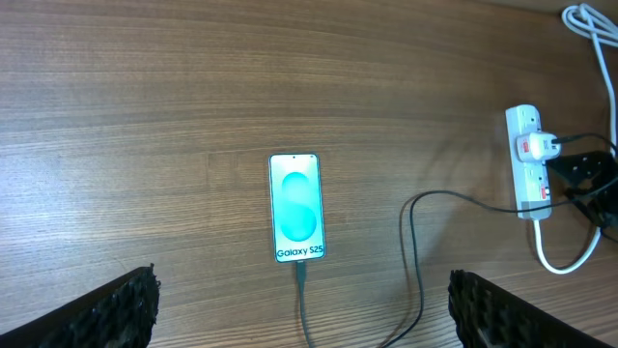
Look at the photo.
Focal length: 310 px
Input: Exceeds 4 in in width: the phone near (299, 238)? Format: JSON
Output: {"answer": false}
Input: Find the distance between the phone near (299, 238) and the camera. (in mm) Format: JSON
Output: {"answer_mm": 427}
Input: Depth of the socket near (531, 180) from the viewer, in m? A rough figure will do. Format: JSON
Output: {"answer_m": 0.55}
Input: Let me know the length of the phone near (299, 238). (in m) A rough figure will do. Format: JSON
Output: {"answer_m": 0.14}
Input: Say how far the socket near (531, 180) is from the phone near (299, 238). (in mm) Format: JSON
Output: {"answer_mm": 430}
